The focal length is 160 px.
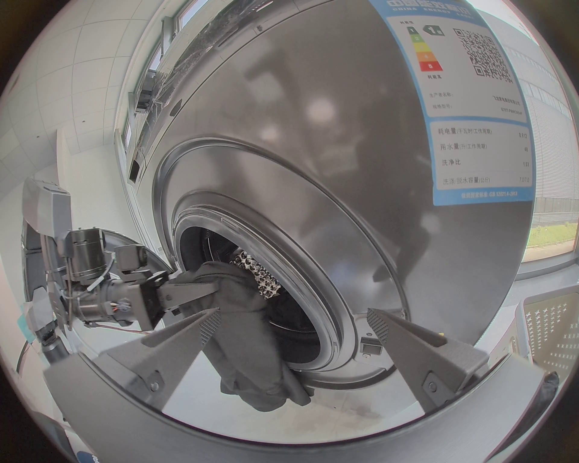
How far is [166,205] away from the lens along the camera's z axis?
203 millimetres

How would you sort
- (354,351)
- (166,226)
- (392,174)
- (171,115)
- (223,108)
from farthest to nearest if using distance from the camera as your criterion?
(166,226) → (354,351) → (171,115) → (223,108) → (392,174)

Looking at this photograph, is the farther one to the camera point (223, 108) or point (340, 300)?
point (340, 300)

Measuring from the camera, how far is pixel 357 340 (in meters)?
0.125

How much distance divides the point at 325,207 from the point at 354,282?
5.5cm

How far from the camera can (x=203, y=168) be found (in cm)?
12.2

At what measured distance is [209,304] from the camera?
0.182 metres

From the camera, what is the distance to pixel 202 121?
9.6 cm

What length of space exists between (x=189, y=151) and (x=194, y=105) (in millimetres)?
43

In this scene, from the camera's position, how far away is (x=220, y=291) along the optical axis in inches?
7.42

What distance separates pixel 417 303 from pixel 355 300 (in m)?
0.043

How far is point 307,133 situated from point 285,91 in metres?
0.026

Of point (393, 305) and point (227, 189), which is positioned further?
point (227, 189)

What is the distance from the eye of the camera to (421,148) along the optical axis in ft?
0.158

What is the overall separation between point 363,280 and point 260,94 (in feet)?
0.418

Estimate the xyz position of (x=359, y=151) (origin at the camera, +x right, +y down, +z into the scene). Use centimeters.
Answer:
(3.1, -3.6, 6.2)

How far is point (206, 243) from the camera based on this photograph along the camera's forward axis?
30.5 cm

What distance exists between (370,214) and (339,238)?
2.4cm

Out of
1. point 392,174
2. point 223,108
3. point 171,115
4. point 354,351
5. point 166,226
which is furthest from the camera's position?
point 166,226

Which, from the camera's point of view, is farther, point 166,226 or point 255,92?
point 166,226

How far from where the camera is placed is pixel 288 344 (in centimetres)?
27.8

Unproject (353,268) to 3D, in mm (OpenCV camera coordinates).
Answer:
(40, 24, 93)

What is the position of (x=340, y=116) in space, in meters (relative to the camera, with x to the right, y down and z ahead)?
(0.022, -0.051, 0.059)
